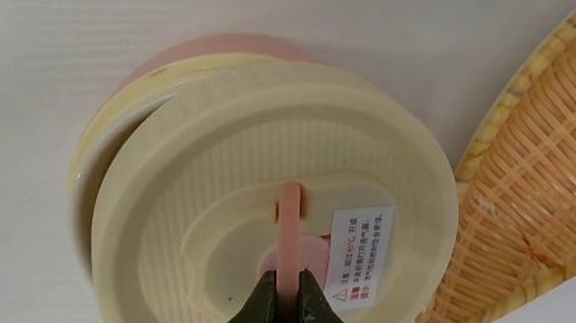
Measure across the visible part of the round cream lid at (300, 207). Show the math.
Actual span ≈ 10.8 cm
Endpoints: (93, 226), (455, 193)
Span in pixels = √((455 − 93)² + (226 − 193)²) = 364 px
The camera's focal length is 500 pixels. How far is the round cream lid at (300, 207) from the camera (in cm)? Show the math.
Depth = focal length × actual span ÷ span in pixels = 500 × 10.8 ÷ 364 = 14.8 cm
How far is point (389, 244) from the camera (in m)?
0.16
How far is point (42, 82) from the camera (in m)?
0.18
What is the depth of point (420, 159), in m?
0.14
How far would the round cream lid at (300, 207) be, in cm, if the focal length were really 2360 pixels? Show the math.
Depth = focal length × actual span ÷ span in pixels = 2360 × 10.8 ÷ 364 = 70.0 cm
